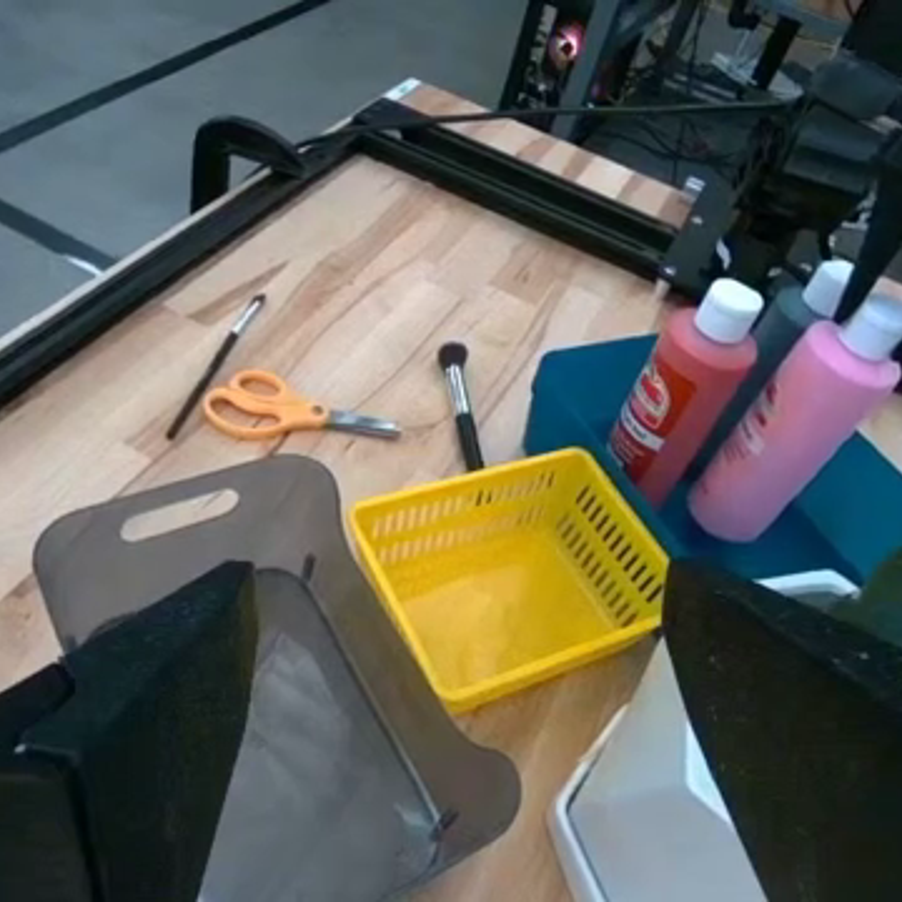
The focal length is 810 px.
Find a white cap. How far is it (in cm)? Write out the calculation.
Position in the image: (732, 304)
Edges: (714, 340), (742, 284)
Size in pixels = √((742 − 714)² + (340 − 284)²) = 63 px
Actual size ≈ 3.1 cm
Distance = focal length × actual size / size in pixels = 810 × 3.1 / 63 = 39.9 cm
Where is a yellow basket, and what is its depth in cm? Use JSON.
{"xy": [514, 565], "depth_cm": 47.4}
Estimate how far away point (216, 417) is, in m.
0.507
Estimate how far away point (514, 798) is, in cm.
30.0
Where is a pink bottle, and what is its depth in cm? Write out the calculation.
Position in the image: (838, 374)
Edges: (766, 389), (839, 442)
Size in pixels = √((839 − 766)² + (442 − 389)²) = 90 px
Actual size ≈ 4.6 cm
Distance = focal length × actual size / size in pixels = 810 × 4.6 / 90 = 41.4 cm
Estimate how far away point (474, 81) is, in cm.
309.0
